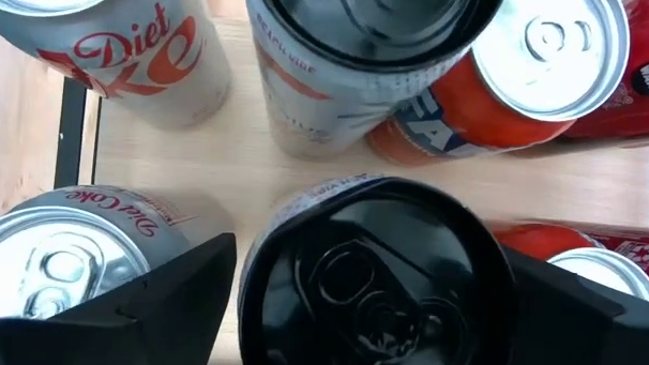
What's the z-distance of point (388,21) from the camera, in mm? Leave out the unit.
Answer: 71
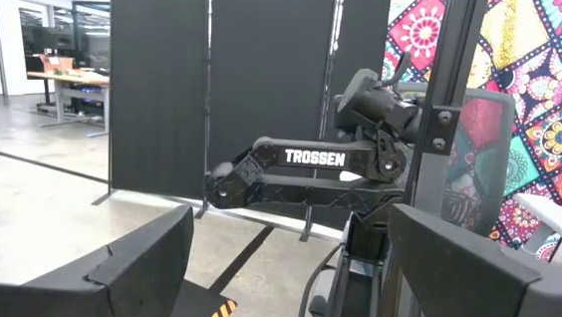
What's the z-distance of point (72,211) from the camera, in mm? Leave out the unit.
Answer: 2161
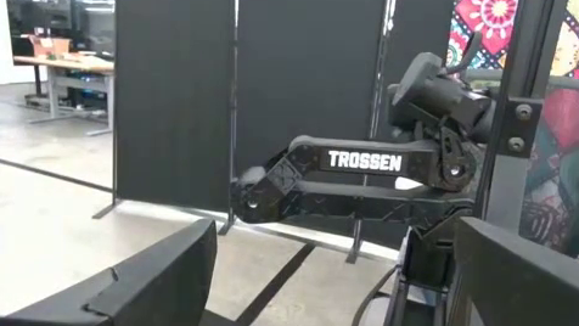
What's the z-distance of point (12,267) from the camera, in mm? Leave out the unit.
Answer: 1880
